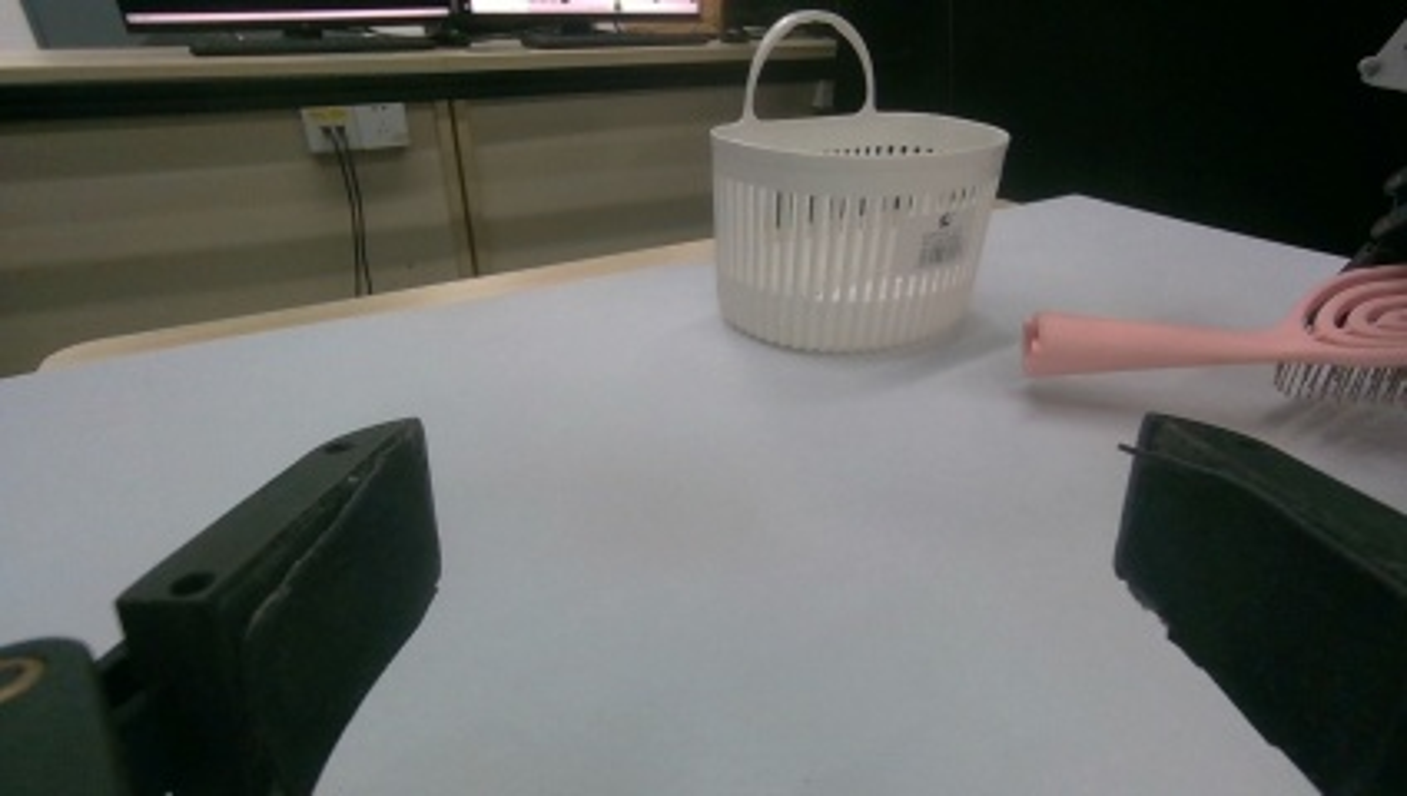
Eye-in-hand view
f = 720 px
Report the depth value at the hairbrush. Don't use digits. Thirty centimetres.
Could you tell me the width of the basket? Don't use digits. Fourteen centimetres.
